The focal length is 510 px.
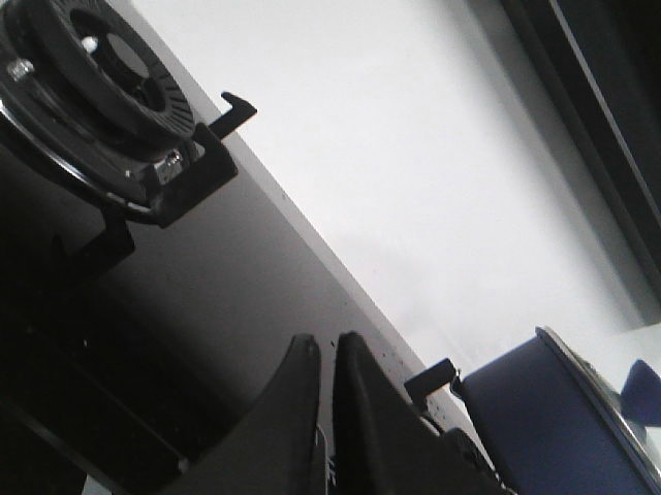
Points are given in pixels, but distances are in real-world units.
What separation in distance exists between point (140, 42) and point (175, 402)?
0.24m

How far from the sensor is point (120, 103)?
258 millimetres

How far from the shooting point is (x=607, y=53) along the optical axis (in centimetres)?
51.5

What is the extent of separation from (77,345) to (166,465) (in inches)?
2.09

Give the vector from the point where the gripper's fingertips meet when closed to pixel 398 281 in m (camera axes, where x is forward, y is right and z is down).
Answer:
(0.539, 0.087, 0.037)

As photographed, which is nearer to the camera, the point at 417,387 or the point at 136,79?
the point at 136,79

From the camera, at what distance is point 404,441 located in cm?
7.2

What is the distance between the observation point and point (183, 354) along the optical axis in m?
0.23

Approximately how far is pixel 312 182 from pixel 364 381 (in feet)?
1.70

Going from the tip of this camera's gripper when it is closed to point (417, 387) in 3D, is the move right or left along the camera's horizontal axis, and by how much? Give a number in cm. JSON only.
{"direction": "right", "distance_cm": 8.0}

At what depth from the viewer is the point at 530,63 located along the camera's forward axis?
563 millimetres

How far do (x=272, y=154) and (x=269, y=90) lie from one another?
2.80 inches

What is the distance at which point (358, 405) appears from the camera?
0.269 feet

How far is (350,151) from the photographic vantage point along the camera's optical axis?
0.59 metres

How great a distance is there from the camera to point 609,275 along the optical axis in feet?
2.21

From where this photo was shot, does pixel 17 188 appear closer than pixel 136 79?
Yes

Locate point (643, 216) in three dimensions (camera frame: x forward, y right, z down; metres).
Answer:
(0.567, 0.345, -0.012)

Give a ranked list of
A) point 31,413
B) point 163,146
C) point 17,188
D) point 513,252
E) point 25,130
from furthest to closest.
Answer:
1. point 513,252
2. point 163,146
3. point 25,130
4. point 17,188
5. point 31,413

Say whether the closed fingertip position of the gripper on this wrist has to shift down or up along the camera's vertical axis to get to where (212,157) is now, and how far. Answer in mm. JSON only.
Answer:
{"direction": "up", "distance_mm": 68}

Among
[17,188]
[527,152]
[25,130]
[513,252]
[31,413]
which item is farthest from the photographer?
[513,252]

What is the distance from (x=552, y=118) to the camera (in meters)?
0.59

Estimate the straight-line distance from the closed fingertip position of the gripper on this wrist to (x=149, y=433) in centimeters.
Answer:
10.3

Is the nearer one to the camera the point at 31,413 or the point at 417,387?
the point at 31,413

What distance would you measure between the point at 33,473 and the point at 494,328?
0.63m

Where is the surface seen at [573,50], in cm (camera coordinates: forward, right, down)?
(48.9, 23.1, -16.9)

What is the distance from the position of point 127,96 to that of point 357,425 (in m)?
0.24

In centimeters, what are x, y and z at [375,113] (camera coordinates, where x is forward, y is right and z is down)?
(57.2, 5.0, -12.7)
